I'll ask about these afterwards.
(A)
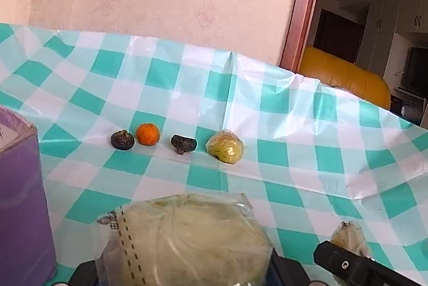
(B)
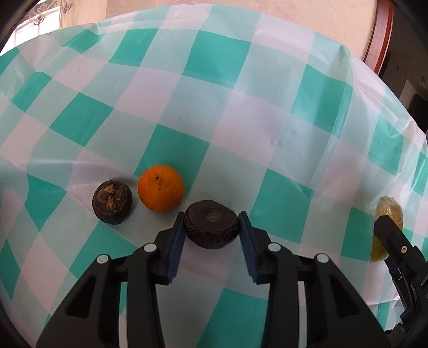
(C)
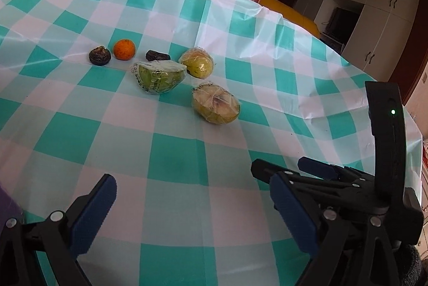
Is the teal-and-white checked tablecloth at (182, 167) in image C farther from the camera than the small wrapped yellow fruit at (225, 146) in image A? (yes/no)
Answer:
No
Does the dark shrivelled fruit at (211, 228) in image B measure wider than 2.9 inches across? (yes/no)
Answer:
No
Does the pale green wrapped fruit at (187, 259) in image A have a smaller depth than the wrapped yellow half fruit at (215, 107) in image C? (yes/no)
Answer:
Yes
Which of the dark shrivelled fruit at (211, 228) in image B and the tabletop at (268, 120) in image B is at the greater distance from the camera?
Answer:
tabletop
